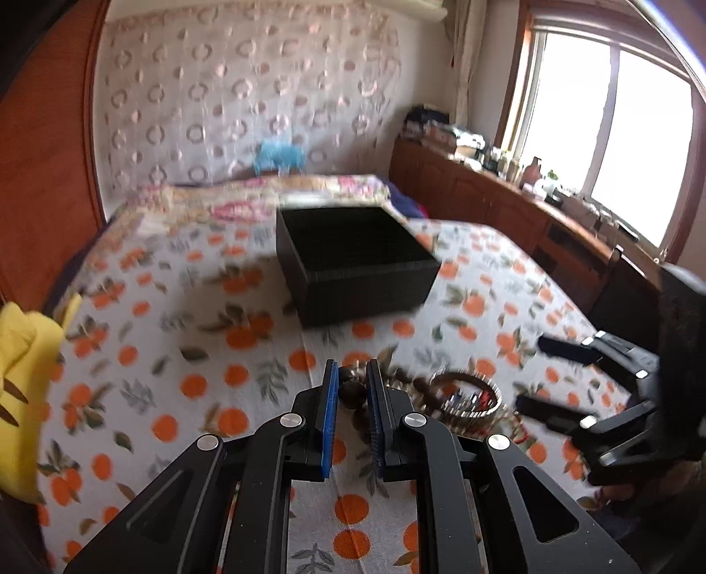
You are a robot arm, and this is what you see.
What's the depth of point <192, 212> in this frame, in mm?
971 millimeters.
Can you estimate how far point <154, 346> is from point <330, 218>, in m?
0.226 meters.
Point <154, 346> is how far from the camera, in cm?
18.3 centimeters.
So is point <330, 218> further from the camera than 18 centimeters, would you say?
Yep.
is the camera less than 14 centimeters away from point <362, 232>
Nope.
